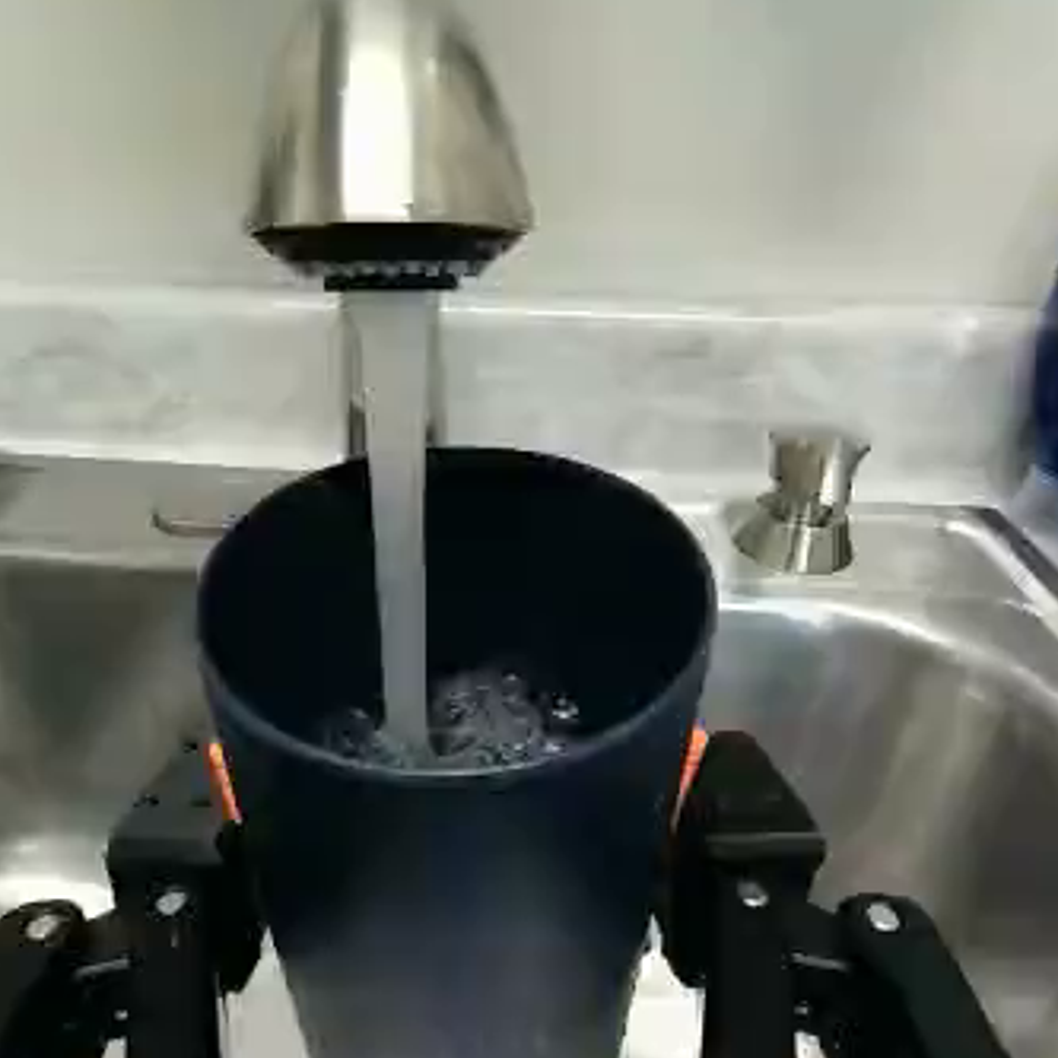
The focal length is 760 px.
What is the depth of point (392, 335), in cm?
12.7
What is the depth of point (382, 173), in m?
0.120
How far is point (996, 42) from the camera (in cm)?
34.0
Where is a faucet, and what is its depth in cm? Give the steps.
Pixel: (386, 157)
Endpoints: (262, 146), (486, 64)
Apparent size = √((486 - 262)² + (146 - 64)²) = 239 px
Real size ≈ 4.1 cm
Distance from the camera = focal length × real size / apparent size = 760 × 4.1 / 239 = 13.0 cm
